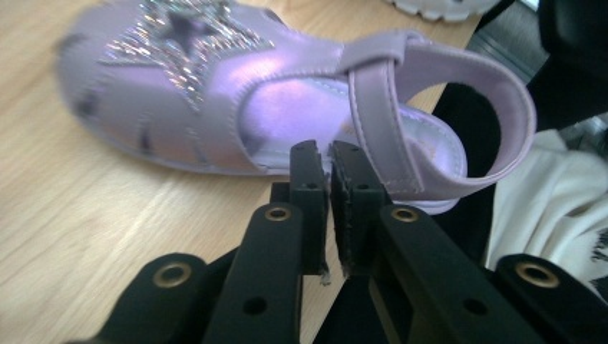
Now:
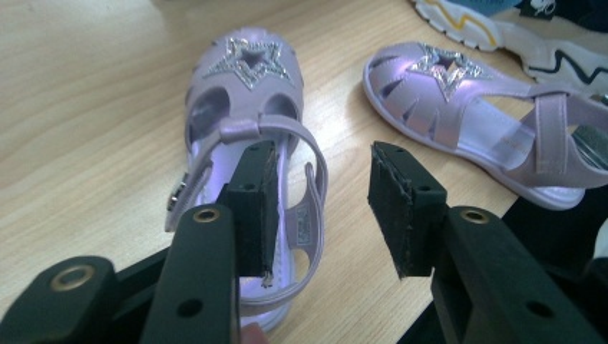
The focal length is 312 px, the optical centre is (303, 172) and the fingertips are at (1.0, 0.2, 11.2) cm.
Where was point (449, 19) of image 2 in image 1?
out of view
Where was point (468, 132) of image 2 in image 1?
[288, 130]
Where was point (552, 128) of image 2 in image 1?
[381, 126]
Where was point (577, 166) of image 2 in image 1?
[436, 180]
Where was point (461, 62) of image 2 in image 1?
[216, 22]
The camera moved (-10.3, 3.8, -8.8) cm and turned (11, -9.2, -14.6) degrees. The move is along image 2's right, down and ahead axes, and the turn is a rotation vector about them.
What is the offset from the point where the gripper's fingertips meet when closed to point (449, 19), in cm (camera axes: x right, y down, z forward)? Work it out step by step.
Match in image 1: out of view, so can't triangulate
Depth ≈ 27.4 cm
Right of the camera ≈ 12.9 cm
Down from the camera ≈ -13.6 cm
From the fingertips = (right, down, depth) - fingertips = (12.9, -13.6, 27.4) - (1.0, 0.2, 11.2) = (11.9, -13.8, 16.2) cm
Would the fingertips close on that exact spot? no
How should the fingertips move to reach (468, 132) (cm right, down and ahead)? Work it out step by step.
Match in image 1: (288, 130)
Lens distortion: small
With the camera's turn undone = (288, 130) rotated by (-11, 9.2, 14.6) degrees = (341, 194)
Parallax in x = 341 - 468 = -127 px
Pixels from centre = 341 - 303 = 38 px
Depth = (focal length · move right - pixels from centre · move ahead) / parallax = (312 · (-10.3) - 38 · (-8.8)) / (-127) = (-3213.6 - (-334.4)) / (-127) = -2879.2 / (-127) = 22.7 cm
Right of the camera = (x - centre x) · depth / focal length = (468 - 303) · 22.7 / 312 = 12.0 cm
Down from the camera = (y - centre y) · depth / focal length = (132 - 172) · 22.7 / 312 = -2.9 cm
From the fingertips = (right, down, depth) - fingertips = (12.0, -2.9, 22.7) - (1.0, 0.2, 11.2) = (11.0, -3.1, 11.5) cm
Would the fingertips close on that exact spot? no
